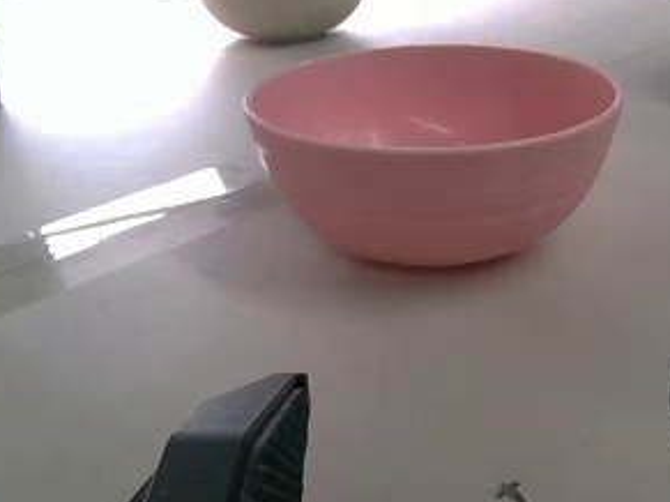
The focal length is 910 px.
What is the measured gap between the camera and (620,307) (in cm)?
28.6

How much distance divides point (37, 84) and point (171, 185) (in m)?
0.23

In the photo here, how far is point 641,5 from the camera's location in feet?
2.45

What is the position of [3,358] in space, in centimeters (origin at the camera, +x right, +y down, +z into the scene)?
(-10.3, 3.4, 29.7)

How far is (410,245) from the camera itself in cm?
29.9

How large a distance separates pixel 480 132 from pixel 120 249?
0.501ft

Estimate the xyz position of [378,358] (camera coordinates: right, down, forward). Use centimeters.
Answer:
(1.4, 3.2, 27.3)

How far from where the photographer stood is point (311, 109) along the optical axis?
1.219 feet

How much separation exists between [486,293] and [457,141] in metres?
0.11

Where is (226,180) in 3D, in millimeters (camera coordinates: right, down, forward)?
(-47, -31, 423)

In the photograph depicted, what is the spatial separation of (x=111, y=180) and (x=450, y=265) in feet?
0.63

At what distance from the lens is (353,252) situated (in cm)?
31.9

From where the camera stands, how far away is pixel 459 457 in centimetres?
22.5

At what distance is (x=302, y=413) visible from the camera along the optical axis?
9.8 centimetres

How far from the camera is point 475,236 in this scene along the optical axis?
29.1 centimetres

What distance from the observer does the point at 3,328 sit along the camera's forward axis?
0.32m

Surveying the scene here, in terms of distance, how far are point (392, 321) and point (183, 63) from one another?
1.318 feet
